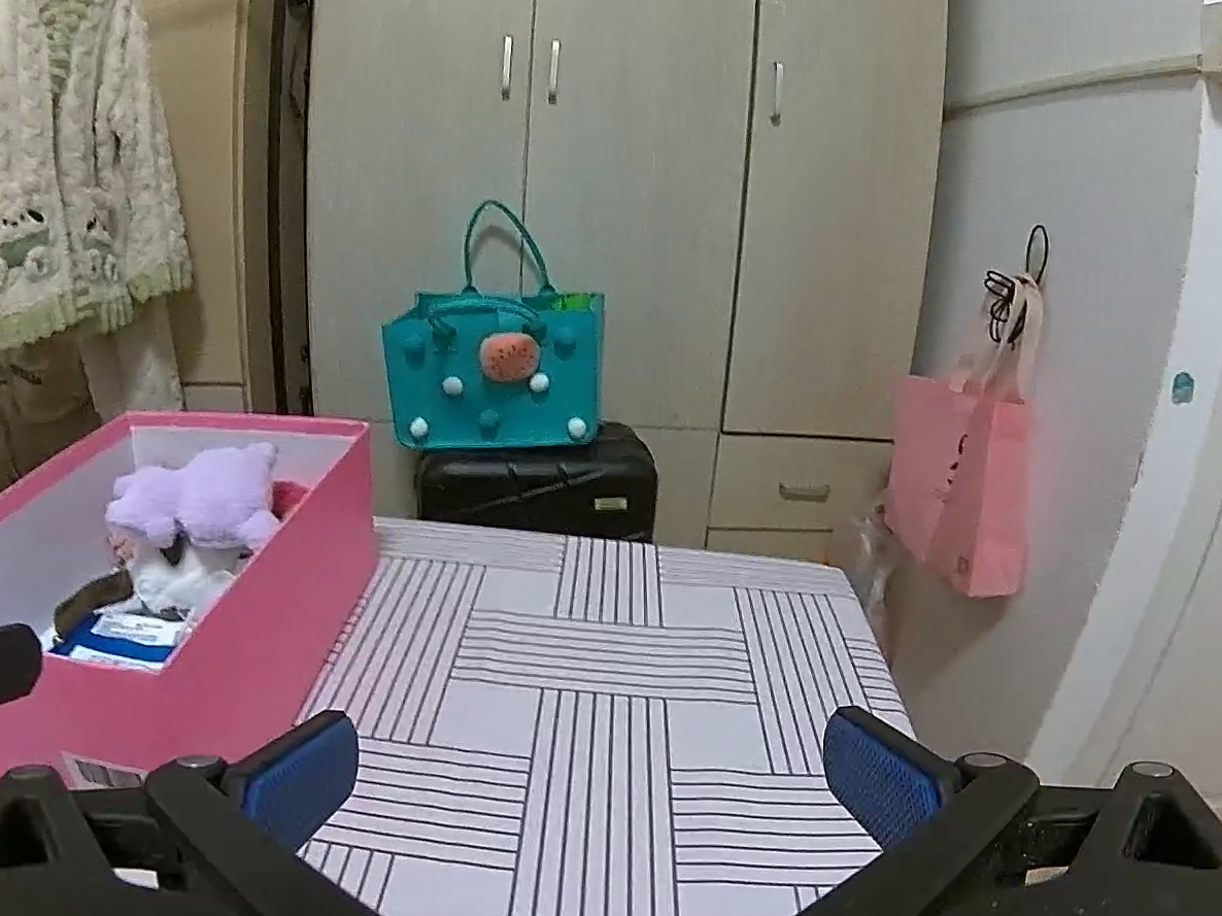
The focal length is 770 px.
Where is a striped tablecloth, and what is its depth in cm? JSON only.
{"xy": [601, 708], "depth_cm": 42.4}
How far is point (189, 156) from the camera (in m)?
1.103
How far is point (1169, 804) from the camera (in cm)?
7.0
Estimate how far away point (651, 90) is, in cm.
103.7
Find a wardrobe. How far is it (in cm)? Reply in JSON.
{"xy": [632, 131], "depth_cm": 106.8}
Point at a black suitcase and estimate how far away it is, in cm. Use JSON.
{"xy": [539, 481], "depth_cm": 108.6}
